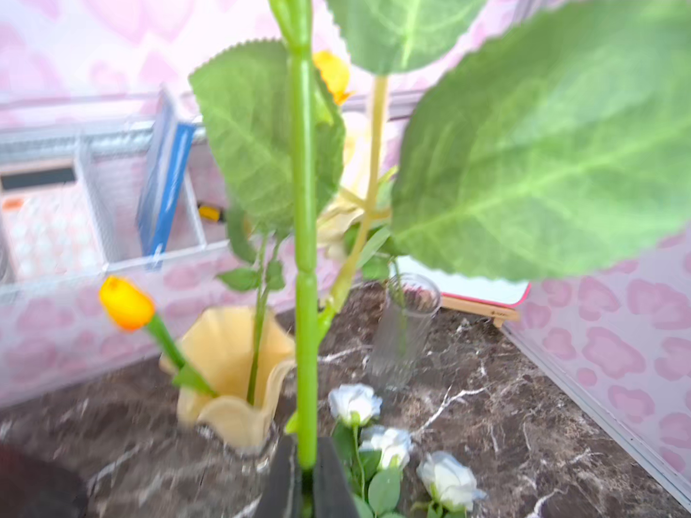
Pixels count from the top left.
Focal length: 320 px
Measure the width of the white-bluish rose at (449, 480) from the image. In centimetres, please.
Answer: 6.1 cm.
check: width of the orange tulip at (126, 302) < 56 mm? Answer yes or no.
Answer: Yes.
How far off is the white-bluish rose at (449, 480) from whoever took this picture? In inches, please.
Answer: 16.9 in.
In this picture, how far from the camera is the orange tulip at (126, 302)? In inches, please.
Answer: 9.9 in.
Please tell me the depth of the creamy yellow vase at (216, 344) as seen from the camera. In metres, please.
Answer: 0.410 m.
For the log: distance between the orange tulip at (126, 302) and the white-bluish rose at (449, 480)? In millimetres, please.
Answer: 445 mm.
